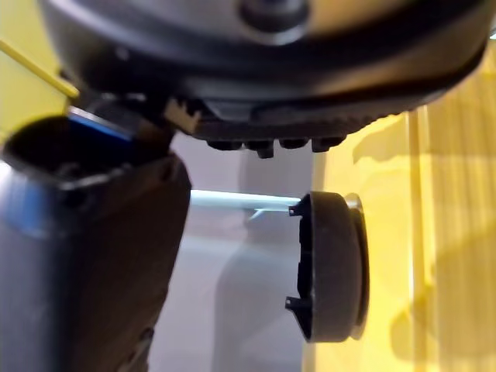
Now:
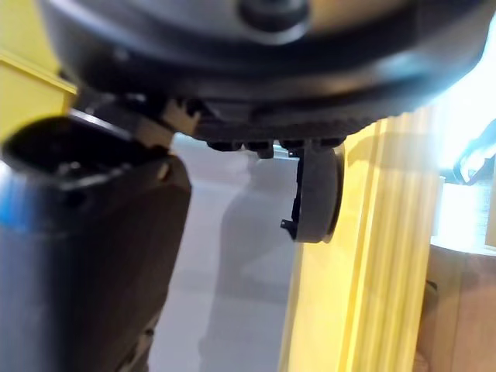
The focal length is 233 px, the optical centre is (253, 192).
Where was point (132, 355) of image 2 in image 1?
on the gripper
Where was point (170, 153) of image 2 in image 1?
on the gripper
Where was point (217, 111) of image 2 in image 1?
on the gripper
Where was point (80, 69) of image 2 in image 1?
on the gripper
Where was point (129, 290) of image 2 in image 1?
on the gripper
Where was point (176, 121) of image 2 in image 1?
on the gripper
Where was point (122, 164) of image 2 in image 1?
on the gripper
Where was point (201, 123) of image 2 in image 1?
on the gripper
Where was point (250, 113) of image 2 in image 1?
on the gripper
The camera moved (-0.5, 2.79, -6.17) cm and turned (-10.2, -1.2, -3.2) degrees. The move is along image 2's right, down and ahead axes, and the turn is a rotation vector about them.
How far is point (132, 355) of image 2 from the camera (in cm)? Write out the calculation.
In image 1: it moves with the camera, so can't triangulate
Depth by eye: about 6.7 cm
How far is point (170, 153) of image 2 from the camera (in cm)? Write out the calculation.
In image 1: it moves with the camera, so can't triangulate
Depth by eye: about 6.2 cm
